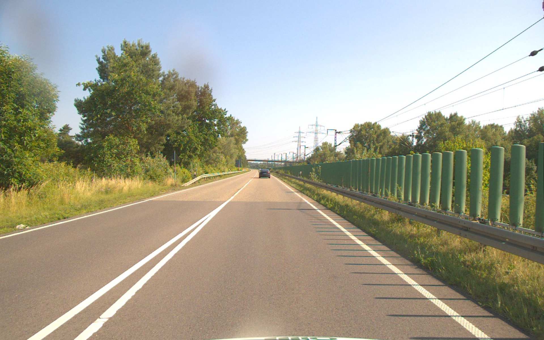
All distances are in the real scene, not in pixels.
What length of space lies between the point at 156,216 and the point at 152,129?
80.6ft

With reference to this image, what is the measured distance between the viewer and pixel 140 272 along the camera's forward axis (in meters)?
6.83

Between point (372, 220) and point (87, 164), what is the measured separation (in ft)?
80.9

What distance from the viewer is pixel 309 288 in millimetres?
6031

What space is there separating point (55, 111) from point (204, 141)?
136 ft

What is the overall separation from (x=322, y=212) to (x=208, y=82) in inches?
1862

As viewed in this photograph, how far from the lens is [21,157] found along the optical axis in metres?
16.5

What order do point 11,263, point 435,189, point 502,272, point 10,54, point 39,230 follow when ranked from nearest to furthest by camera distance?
point 502,272, point 11,263, point 435,189, point 39,230, point 10,54

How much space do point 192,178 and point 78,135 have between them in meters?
14.4

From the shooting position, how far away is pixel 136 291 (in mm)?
5709

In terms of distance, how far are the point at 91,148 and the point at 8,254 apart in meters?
25.8

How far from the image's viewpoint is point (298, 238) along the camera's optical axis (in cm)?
1006

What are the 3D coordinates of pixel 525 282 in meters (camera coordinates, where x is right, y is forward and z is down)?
(3.20, 5.88, 1.41)

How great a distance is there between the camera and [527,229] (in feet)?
22.2

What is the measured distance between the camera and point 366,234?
11018 mm

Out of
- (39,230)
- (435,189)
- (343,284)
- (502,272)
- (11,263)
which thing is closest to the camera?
(343,284)

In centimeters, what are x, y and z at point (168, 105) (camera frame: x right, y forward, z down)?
(-813, 3441, -443)

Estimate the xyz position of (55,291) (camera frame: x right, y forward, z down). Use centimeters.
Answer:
(-274, 566, 147)

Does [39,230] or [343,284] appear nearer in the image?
[343,284]

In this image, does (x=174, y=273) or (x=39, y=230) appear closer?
(x=174, y=273)

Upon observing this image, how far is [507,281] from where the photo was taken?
599 cm

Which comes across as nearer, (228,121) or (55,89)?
(55,89)

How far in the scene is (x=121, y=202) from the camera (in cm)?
2055
